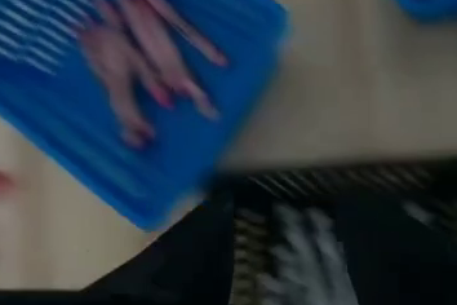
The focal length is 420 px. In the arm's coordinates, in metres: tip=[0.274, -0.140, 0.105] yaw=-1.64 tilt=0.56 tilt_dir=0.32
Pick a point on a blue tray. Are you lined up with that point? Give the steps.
Blue tray: pixel (20, 66)
Going straight down, the gripper lands at: (326, 209)
Error right in the picture ~ -0.177 m
Error up in the picture ~ 0.083 m
Picture right, in the arm's axes = (cos(yaw), sin(yaw)) = (cos(-1.64), sin(-1.64)) = (-0.069, -0.998)
Picture up, in the arm's axes = (-sin(yaw), cos(yaw)) = (0.998, -0.069)
Move = error right * picture right + error up * picture up = -0.177 * (-0.069, -0.998) + 0.083 * (0.998, -0.069) = (0.095, 0.171) m
Target = tip + move = (0.274, -0.140) + (0.095, 0.171) = (0.369, 0.031) m
Length of the move = sqrt(0.095**2 + 0.171**2) = 0.196 m
Lined up (within 0.02 m)? 0.196 >= 0.02, so no
